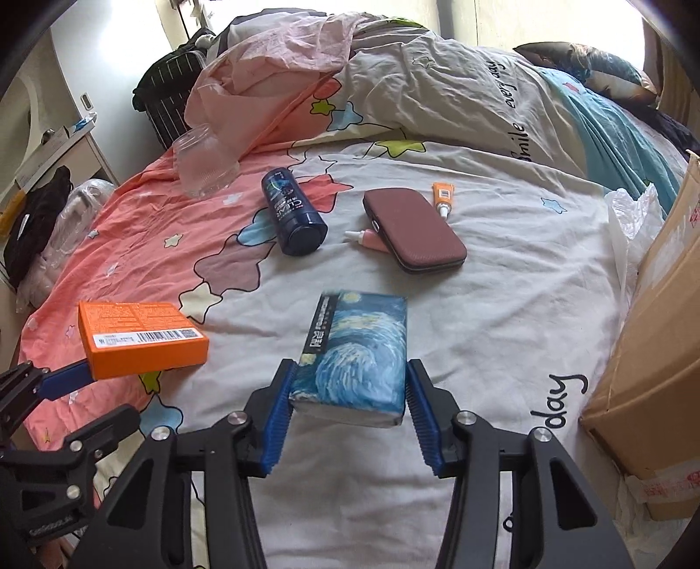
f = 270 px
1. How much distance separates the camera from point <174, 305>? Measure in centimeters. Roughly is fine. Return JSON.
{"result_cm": 23}
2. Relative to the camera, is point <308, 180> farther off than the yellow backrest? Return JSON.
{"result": null}
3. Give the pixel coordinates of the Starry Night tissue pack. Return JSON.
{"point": [358, 349]}
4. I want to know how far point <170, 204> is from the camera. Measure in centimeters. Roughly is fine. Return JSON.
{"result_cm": 35}
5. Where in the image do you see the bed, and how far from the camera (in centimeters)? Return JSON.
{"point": [502, 307], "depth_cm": 17}
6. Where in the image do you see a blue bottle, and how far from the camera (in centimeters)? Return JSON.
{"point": [292, 209], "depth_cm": 23}
